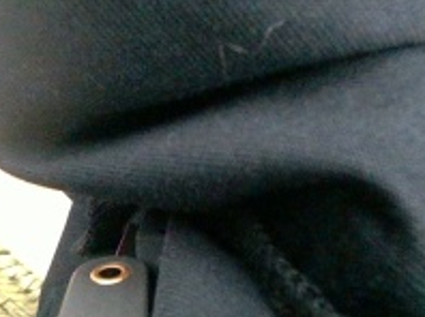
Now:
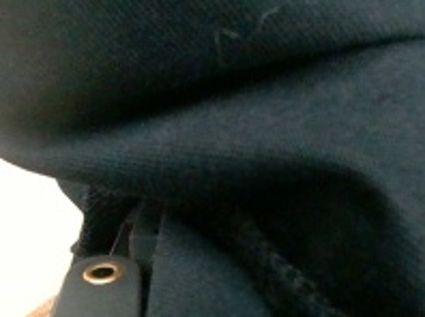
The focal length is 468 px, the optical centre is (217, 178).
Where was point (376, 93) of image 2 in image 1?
moved
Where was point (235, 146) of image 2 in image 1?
moved
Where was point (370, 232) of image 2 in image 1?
on the gripper
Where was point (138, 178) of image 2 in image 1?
on the gripper
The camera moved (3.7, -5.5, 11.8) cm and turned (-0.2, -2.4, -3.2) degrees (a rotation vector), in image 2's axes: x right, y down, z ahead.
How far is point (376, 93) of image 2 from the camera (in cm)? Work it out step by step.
Match in image 1: it moved, so can't triangulate
Estimated depth ≈ 6.0 cm
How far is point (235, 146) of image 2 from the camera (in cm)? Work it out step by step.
Match in image 1: it moved, so can't triangulate
Estimated depth ≈ 6.3 cm
